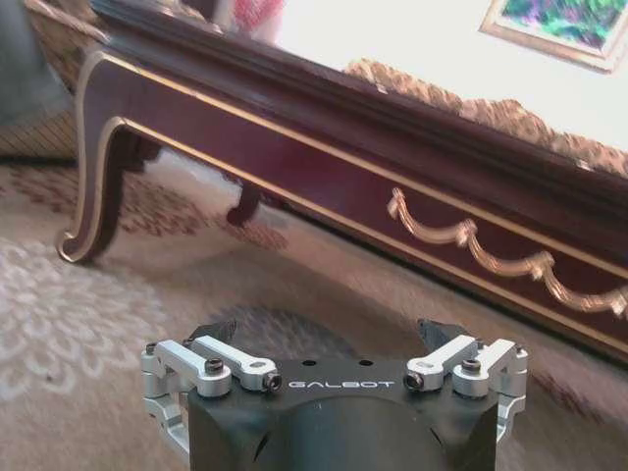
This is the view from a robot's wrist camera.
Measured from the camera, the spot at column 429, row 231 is 52.2 cm away.
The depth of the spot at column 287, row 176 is 57.0 cm.
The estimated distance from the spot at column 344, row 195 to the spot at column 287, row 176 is 9.1 cm.
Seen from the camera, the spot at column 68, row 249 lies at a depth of 76.5 cm.
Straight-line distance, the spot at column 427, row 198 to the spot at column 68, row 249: 69.5 cm.
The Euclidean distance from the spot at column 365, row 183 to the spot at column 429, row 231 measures 10.9 cm.
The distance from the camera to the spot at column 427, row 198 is 51.3 cm.
